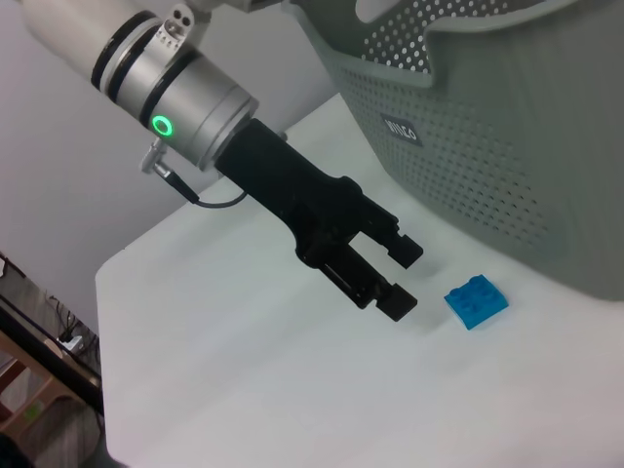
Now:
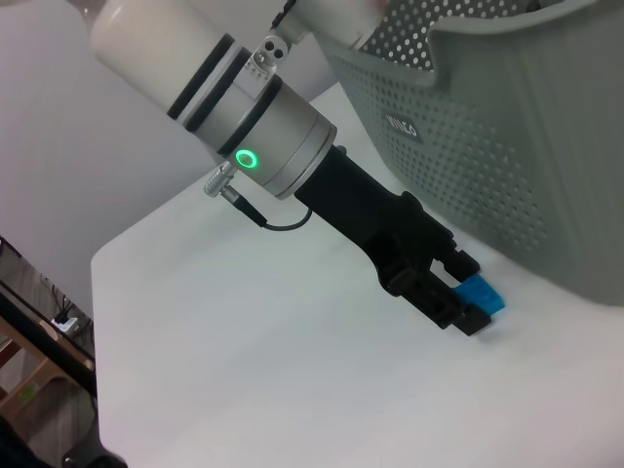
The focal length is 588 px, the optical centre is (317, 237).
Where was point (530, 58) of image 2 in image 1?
[525, 56]
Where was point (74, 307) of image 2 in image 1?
[79, 324]
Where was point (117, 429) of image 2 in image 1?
[125, 439]
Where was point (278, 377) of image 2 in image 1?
[284, 383]
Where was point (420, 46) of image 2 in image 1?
[417, 54]
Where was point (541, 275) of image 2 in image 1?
[543, 273]
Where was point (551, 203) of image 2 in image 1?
[550, 199]
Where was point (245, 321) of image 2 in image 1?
[250, 328]
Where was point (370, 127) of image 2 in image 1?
[369, 134]
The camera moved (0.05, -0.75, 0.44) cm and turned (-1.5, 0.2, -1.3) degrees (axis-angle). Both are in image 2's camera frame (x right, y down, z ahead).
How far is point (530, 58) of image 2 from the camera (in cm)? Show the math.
In image 1: (525, 56)
Lens distortion: small
Corrected for the turn = (525, 56) rotated by (1.5, -0.2, 1.3) degrees = (529, 44)
Disparity in y = 44 - 58 = -14 px
Pixels from centre = 44 - 237 = -193 px
Depth = (focal length * move down - pixels from centre * move ahead) / disparity = (588 * (-0.75) - (-193) * 0.44) / (-14) = (-441 - (-84.92)) / (-14) = -356.08 / (-14) = 25.4 cm
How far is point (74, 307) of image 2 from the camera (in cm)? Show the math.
In image 1: (79, 324)
Lens distortion: small
Corrected for the turn = (79, 324) rotated by (1.5, -0.2, 1.3) degrees = (76, 303)
Disparity in y = 303 - 307 = -4 px, too small to triangulate
Depth by eye ~ 236.5 cm
